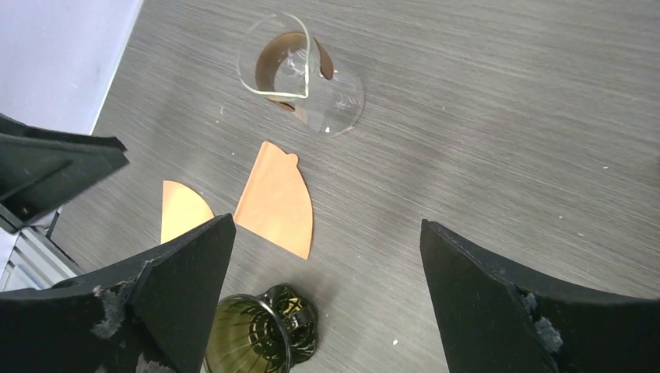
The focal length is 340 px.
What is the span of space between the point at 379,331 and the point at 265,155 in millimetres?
251

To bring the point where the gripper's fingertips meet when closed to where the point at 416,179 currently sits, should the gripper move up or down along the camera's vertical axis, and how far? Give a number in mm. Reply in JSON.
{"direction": "up", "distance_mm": 25}

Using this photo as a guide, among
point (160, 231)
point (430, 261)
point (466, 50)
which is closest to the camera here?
point (430, 261)

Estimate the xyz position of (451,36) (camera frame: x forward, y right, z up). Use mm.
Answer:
(363, 129, 165)

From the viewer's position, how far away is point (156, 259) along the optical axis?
92mm

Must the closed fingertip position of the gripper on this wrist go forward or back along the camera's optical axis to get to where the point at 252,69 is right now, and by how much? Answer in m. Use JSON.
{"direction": "forward", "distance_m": 0.163}

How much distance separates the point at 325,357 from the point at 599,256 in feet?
0.960

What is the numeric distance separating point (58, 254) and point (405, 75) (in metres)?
0.637

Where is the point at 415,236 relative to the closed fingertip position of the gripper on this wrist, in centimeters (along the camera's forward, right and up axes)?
(20.9, 9.2, -3.5)

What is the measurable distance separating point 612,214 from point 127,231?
61.1cm

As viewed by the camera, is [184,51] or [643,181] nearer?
[643,181]

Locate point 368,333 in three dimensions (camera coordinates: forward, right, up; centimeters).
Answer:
(36.8, 4.0, -16.0)

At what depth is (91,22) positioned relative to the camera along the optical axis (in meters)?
0.557

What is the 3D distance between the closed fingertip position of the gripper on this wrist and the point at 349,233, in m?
0.240

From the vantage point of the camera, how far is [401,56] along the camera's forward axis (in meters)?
0.382

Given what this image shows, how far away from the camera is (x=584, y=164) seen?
12.12 inches

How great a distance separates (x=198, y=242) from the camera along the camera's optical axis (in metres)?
0.114

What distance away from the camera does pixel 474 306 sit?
94 mm

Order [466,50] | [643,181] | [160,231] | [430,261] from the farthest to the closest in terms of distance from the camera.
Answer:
[160,231], [466,50], [643,181], [430,261]

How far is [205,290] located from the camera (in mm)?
119

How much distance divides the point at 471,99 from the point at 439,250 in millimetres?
276

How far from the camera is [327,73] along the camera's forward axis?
31.4 cm

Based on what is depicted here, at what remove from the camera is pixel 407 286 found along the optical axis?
0.357 meters

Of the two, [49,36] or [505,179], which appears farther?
[49,36]

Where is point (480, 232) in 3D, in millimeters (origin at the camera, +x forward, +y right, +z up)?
(335, 149, -45)

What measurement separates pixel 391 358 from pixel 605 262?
8.72 inches

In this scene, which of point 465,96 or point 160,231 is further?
point 160,231
